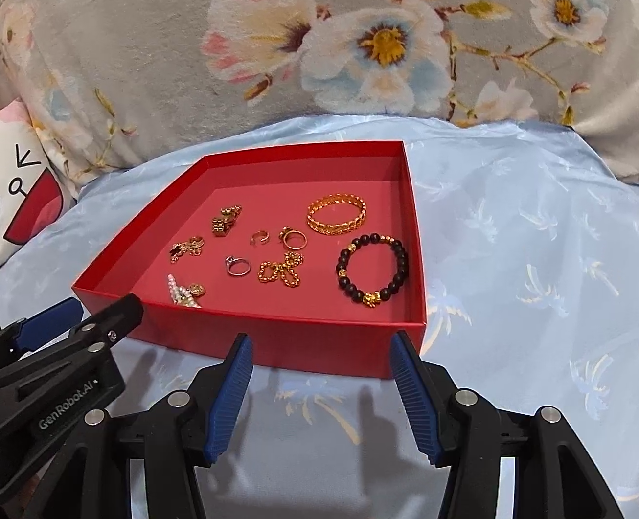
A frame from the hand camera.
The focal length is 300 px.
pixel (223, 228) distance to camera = 11.1 in.
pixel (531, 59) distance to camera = 11.8 in.
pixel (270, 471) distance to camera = 4.7 in.
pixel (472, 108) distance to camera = 15.8 in.
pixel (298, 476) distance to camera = 4.6 in.
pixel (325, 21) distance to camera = 12.7 in.
